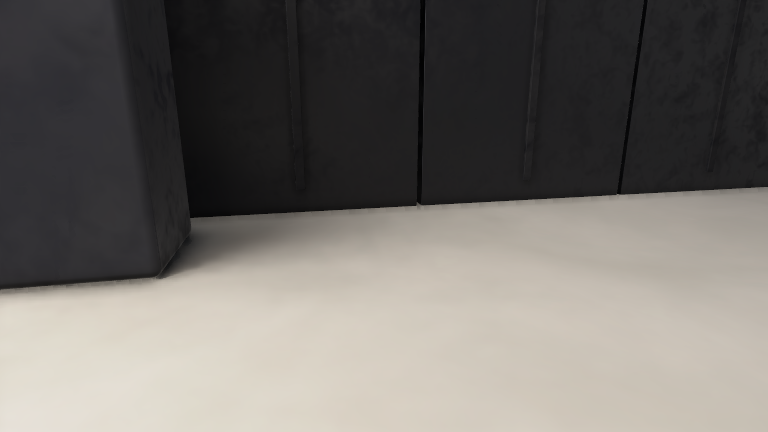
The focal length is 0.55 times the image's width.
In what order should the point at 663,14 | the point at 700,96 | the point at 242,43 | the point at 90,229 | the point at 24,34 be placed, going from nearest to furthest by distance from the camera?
1. the point at 24,34
2. the point at 90,229
3. the point at 242,43
4. the point at 663,14
5. the point at 700,96

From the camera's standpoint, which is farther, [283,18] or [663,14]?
[663,14]

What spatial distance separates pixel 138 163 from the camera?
54.8 centimetres

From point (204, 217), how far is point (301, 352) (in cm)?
57.9

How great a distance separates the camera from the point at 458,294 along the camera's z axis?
0.54 metres

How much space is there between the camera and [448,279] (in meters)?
0.59

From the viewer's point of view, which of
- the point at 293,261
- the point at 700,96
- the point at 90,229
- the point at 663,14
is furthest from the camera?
the point at 700,96

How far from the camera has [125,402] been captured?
350 mm

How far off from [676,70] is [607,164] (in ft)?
0.90

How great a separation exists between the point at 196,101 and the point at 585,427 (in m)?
0.82

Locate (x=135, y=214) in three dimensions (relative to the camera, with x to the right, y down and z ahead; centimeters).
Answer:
(-32.2, -0.2, 56.1)

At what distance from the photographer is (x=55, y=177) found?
53.1cm

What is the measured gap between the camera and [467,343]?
43.4cm

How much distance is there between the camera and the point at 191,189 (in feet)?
2.89

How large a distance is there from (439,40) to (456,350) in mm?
701

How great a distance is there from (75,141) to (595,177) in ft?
3.46

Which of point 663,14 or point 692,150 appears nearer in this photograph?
point 663,14

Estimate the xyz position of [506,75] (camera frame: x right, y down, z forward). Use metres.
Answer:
(0.272, -0.312, 0.962)

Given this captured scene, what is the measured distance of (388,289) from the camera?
1.829 feet

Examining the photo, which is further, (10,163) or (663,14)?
(663,14)

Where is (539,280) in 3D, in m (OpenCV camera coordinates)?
(0.210, 0.087, 0.584)

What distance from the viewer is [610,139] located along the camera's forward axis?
1.06m

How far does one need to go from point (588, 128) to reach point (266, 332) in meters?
0.91
